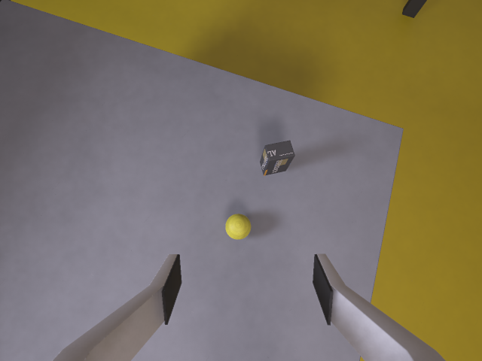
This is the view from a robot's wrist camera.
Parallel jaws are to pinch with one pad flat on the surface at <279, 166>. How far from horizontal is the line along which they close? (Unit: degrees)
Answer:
About 0 degrees
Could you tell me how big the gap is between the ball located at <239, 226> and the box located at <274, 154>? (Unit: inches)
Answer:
About 3in
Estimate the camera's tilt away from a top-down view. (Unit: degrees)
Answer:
About 18 degrees
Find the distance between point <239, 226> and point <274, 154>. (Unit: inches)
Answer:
About 5in
